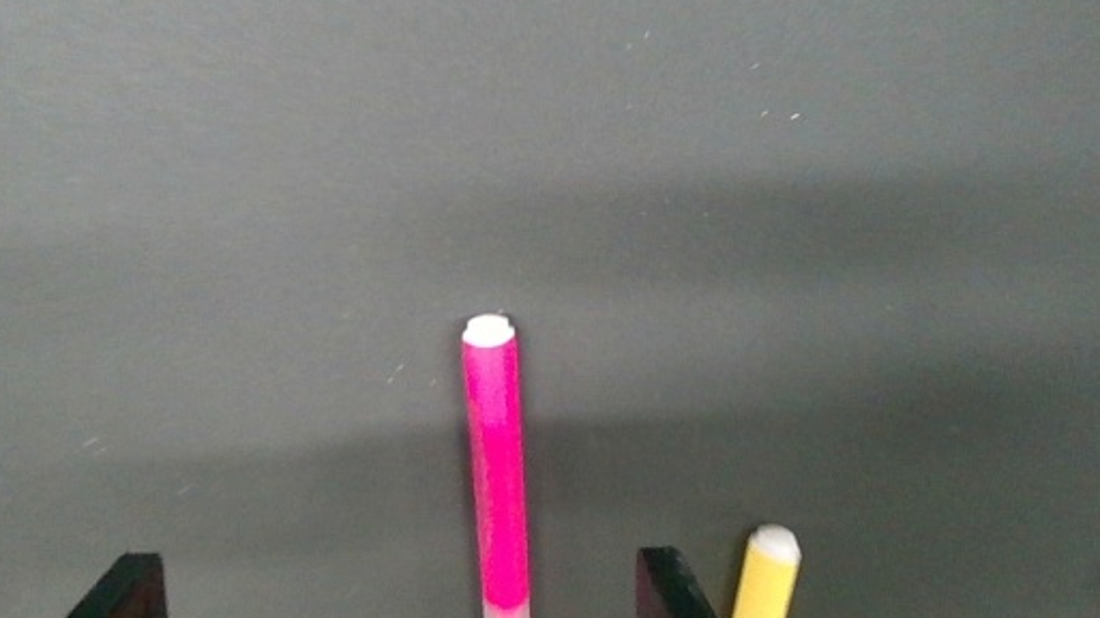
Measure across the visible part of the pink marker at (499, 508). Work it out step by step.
Physical size ≈ 1.6 cm
Edges: (474, 510), (525, 507)
Apparent size = √((525 − 474)² + (510 − 507)²) = 51 px
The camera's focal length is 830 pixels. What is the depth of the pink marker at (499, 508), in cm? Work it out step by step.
Distance from the camera = focal length × physical size ÷ apparent size = 830 × 1.6 ÷ 51 = 26.0 cm
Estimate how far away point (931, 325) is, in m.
0.250
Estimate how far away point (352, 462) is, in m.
0.259
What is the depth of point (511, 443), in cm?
24.8
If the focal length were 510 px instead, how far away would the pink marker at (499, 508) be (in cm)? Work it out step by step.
Distance from the camera = focal length × physical size ÷ apparent size = 510 × 1.6 ÷ 51 = 16.0 cm
